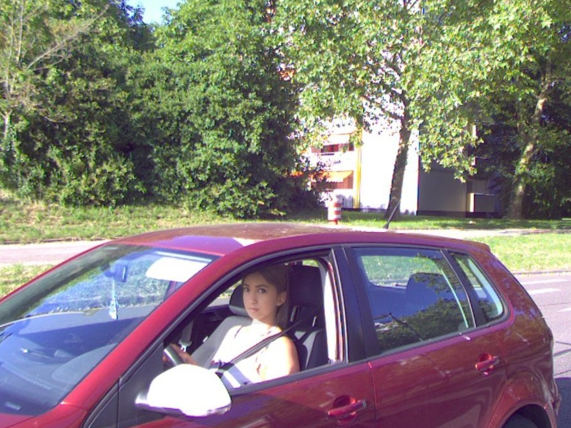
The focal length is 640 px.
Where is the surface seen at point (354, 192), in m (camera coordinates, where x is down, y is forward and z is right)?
(-1.51, 48.21, 5.10)

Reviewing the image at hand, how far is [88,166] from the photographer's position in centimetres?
2044

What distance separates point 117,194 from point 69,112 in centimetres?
295

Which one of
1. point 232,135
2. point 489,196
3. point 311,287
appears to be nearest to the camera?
point 311,287

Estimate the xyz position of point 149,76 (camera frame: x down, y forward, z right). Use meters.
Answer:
(-4.71, 22.90, -4.87)

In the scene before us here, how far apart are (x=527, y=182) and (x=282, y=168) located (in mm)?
18001

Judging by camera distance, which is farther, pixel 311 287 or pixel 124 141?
pixel 124 141

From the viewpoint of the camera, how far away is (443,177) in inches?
1860

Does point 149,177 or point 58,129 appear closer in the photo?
point 58,129

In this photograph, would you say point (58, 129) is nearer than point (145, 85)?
Yes

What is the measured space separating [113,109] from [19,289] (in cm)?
1956

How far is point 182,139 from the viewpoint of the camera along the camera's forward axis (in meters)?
22.3

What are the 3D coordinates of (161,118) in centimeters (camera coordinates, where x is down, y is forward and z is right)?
(-317, 2210, -427)

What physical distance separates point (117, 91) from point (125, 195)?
3474 millimetres

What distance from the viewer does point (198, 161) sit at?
2157cm

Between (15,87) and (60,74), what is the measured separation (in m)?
1.49

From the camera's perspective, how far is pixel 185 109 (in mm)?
22606

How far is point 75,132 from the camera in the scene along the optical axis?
67.8 ft

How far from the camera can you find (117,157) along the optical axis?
21.2 meters

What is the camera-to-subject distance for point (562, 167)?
126ft

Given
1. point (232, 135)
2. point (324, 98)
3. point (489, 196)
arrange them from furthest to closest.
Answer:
point (489, 196)
point (232, 135)
point (324, 98)

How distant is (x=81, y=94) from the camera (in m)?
19.6

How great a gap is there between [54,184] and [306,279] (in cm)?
1703
